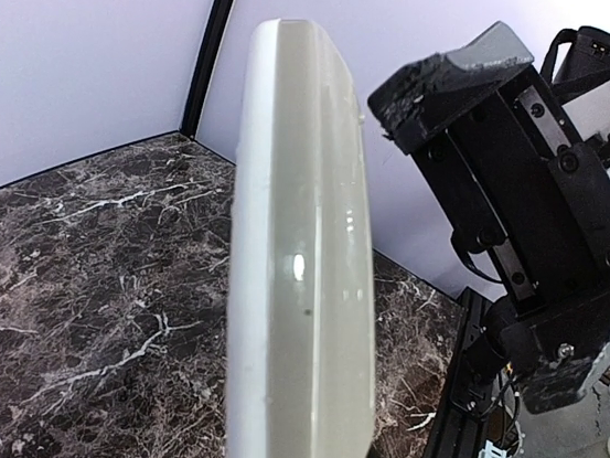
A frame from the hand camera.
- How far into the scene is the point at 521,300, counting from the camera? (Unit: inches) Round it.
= 6
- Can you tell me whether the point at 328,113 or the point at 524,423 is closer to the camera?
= point at 328,113
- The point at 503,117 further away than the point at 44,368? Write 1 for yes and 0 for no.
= 0
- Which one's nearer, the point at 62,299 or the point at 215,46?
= point at 62,299
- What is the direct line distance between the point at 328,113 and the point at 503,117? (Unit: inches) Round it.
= 4
